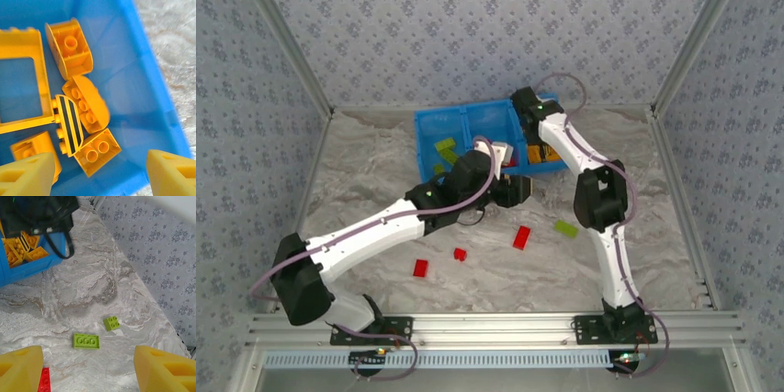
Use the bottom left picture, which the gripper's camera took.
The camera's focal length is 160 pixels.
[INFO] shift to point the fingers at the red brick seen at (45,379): Left 7.5 cm / down 18.6 cm
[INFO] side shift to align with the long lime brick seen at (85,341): Left 0.4 cm
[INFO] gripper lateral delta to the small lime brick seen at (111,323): Right 6.1 cm
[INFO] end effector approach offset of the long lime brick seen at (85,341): 21.5 cm
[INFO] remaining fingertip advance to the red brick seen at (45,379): 11.8 cm
